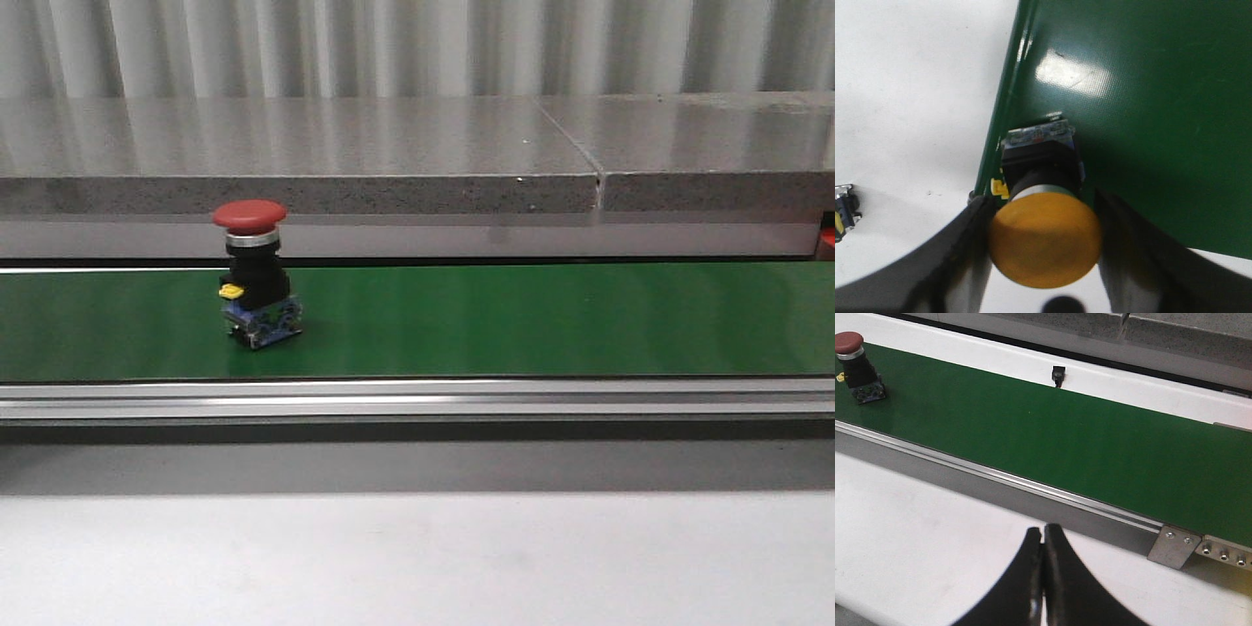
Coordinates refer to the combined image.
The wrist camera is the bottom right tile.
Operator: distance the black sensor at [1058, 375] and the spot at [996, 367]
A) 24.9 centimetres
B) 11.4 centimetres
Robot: B
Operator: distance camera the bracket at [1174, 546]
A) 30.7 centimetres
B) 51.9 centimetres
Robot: A
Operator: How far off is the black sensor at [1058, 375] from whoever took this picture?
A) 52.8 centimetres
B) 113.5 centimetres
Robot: A
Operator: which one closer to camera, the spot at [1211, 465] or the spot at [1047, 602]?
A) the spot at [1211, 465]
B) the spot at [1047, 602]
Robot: B
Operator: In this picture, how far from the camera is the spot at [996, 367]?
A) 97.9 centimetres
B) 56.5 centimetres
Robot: B
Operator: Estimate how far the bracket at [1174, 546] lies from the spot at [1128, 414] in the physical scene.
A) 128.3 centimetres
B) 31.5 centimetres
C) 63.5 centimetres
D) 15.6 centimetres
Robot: D
